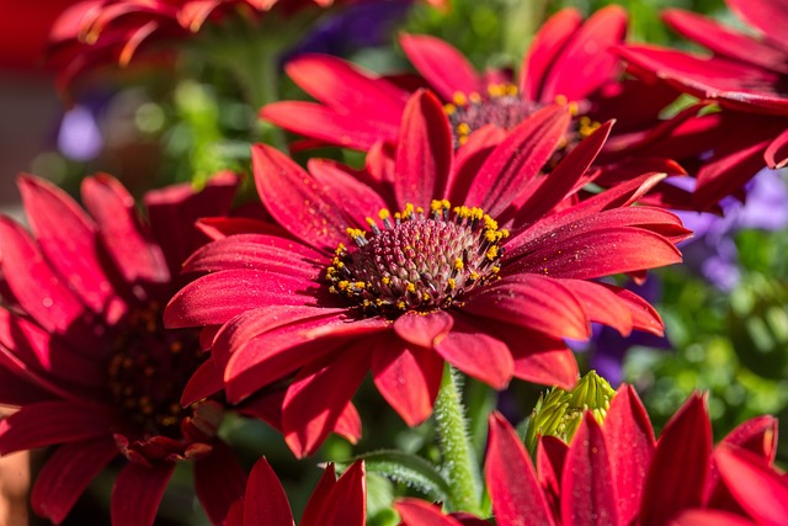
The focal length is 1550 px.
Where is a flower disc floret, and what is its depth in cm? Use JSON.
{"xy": [418, 259], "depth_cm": 16.3}
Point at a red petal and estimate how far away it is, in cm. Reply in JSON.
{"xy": [235, 296], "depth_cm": 14.9}
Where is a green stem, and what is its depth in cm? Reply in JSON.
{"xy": [457, 446], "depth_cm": 15.9}
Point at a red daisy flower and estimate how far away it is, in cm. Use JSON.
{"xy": [424, 272], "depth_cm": 16.1}
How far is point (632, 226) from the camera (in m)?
0.15
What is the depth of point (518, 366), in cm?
13.8
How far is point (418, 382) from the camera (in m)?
0.14
